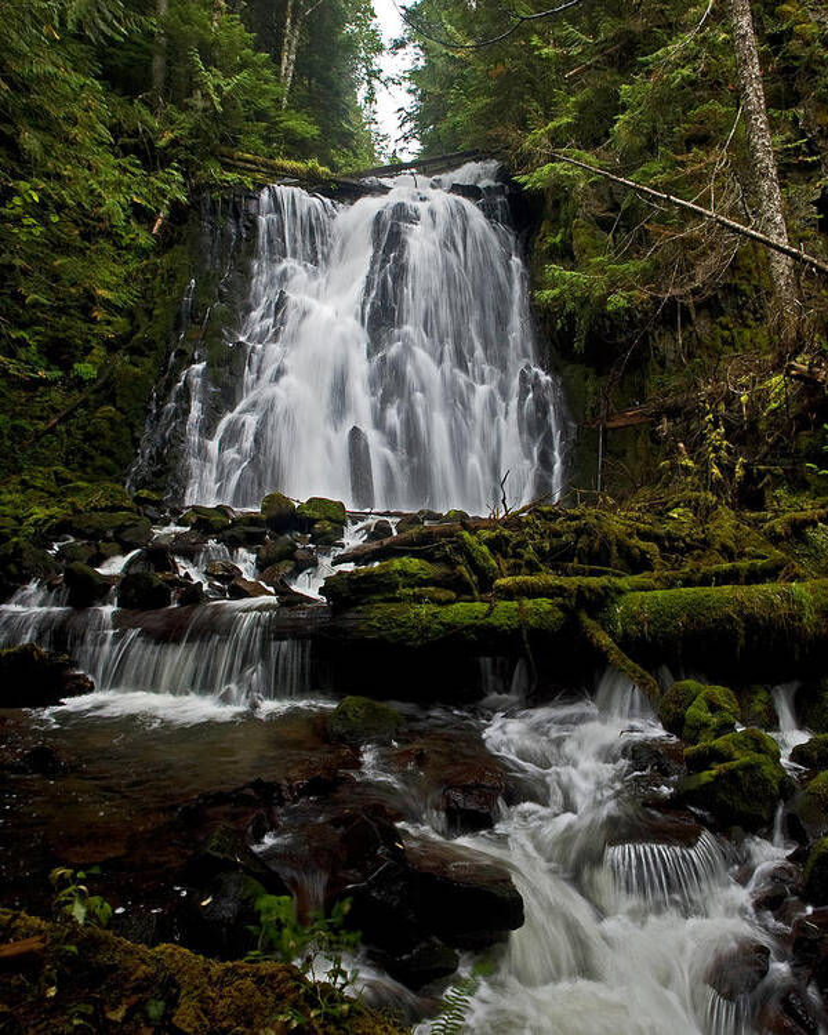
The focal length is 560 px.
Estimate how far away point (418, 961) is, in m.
2.629
